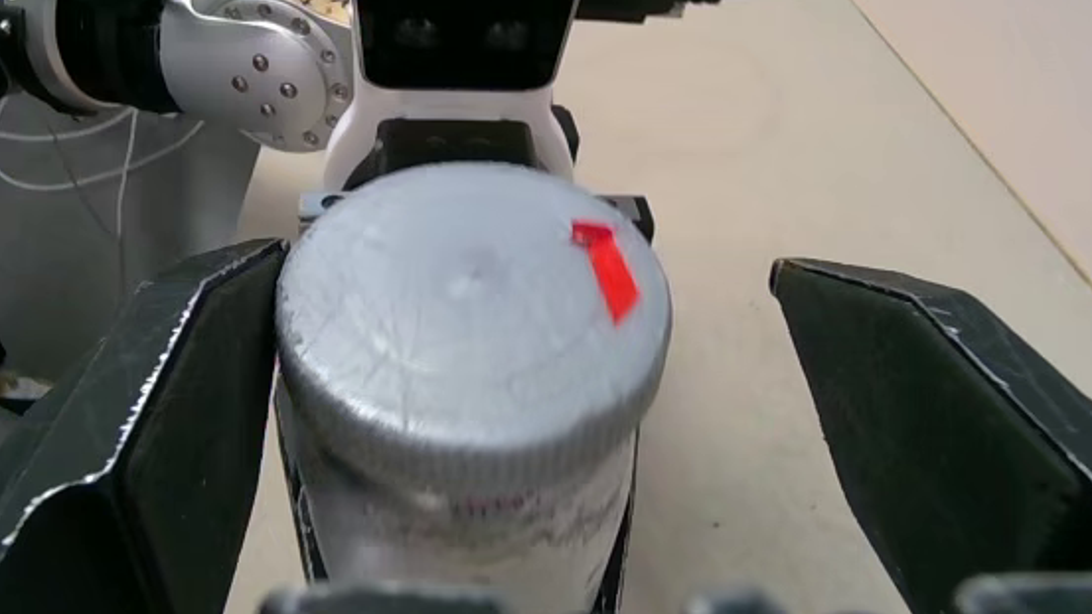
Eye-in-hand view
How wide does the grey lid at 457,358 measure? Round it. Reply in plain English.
roughly 4 cm

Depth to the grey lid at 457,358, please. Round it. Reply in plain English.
About 8 cm.

